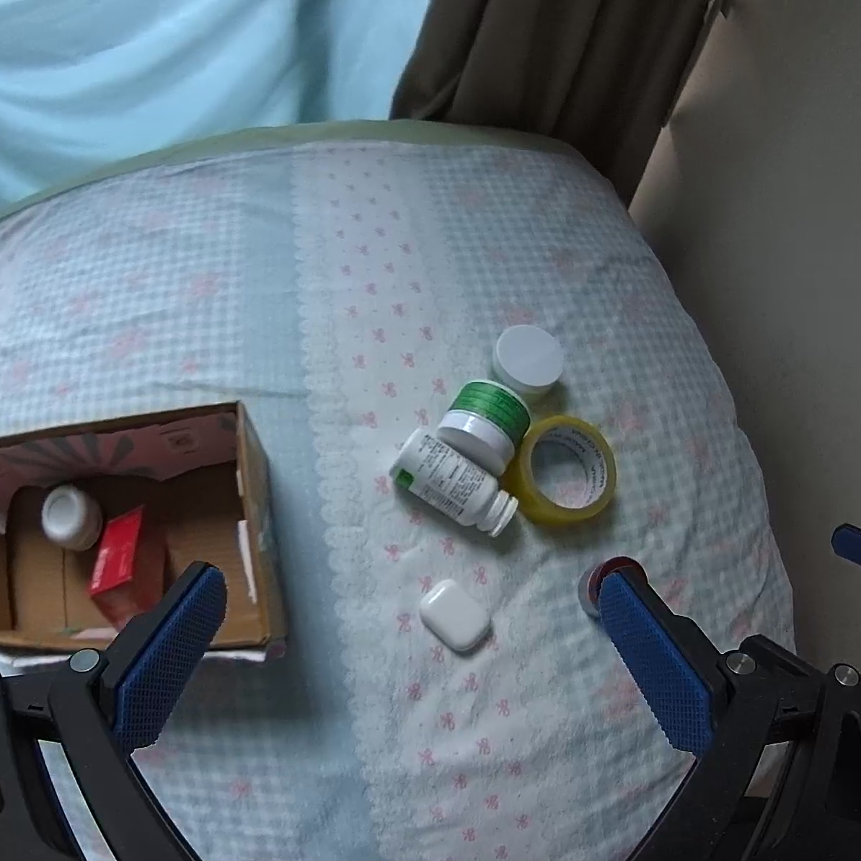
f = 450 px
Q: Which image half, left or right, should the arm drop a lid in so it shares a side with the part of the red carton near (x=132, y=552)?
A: left
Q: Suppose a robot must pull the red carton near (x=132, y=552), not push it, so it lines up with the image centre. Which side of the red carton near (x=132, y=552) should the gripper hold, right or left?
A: right
